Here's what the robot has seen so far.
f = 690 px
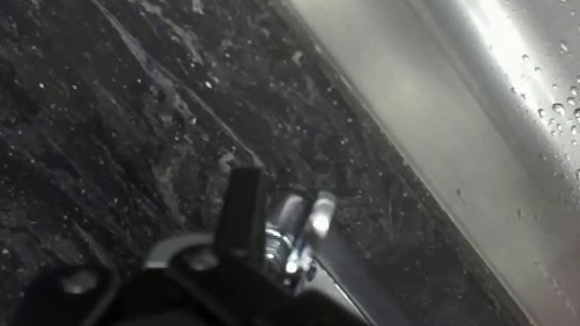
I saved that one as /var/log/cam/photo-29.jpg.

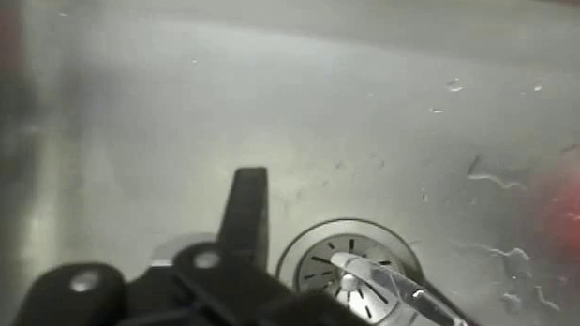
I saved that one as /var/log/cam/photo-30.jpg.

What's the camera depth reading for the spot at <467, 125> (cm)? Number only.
48.4
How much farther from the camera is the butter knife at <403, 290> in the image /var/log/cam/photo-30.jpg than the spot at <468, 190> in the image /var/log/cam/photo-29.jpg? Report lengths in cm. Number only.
25.9
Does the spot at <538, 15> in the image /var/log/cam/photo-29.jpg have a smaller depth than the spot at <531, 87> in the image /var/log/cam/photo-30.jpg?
Yes
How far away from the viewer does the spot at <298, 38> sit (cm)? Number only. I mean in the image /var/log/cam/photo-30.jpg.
47.8
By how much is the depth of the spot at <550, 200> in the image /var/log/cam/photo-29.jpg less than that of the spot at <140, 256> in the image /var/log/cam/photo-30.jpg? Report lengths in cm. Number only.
20.3
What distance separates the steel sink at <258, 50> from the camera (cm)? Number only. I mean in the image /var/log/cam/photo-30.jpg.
48.6
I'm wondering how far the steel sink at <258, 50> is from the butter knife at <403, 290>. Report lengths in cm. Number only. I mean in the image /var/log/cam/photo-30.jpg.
21.8
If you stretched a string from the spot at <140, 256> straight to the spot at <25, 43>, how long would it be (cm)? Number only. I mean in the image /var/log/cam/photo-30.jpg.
18.4
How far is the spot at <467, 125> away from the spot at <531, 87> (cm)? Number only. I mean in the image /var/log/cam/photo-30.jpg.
5.2
